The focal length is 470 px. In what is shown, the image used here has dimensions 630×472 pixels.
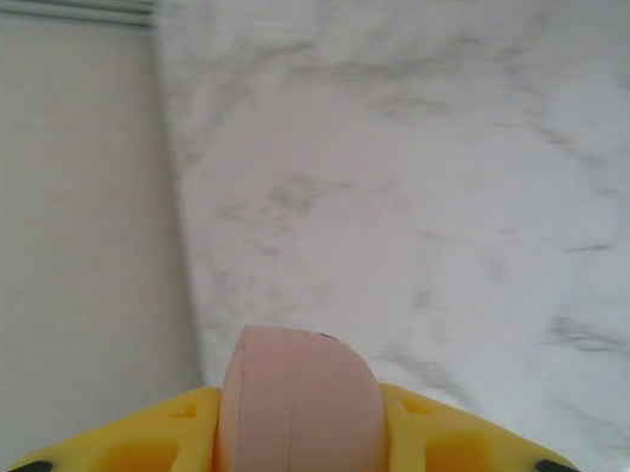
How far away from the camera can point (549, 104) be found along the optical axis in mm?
203

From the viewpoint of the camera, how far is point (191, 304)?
73.5 centimetres

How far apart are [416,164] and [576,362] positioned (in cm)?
12.8

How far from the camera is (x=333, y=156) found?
34.1 centimetres

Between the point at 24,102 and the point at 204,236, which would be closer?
the point at 204,236

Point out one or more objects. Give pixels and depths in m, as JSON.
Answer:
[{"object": "pink case", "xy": [292, 383], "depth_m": 0.071}]

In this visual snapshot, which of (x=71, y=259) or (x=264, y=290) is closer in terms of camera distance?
(x=264, y=290)

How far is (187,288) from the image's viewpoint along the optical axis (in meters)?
0.736

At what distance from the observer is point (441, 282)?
0.267 m

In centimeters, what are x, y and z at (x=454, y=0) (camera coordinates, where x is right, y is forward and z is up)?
(6.9, 23.6, 11.7)

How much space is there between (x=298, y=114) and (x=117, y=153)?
17.34 inches

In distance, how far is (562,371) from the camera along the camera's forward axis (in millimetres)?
212

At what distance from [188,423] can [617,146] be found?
18.4 cm

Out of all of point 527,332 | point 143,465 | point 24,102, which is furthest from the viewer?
point 24,102

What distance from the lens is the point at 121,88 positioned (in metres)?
0.721

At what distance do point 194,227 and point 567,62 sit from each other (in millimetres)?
515

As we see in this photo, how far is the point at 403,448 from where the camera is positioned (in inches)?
2.72

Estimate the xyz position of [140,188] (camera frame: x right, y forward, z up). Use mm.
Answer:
(-270, 718, 73)
